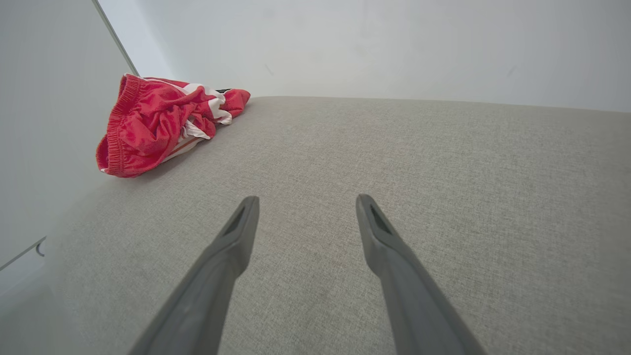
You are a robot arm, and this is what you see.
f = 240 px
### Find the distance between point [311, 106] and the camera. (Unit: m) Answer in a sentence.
Along the camera's viewing axis, point [311, 106] is 0.395 metres out.

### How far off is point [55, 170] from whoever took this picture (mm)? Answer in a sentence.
From where the picture was taken, point [55, 170] is about 787 millimetres away.

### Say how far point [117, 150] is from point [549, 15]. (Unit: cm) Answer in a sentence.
The distance separating point [117, 150] and point [549, 15] is roughly 64.6 centimetres.

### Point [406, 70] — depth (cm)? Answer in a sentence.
From the lens, point [406, 70] is about 50.3 centimetres away.

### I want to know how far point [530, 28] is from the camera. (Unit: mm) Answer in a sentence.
The camera is separated from point [530, 28] by 362 millimetres.

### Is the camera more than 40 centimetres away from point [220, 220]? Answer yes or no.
no

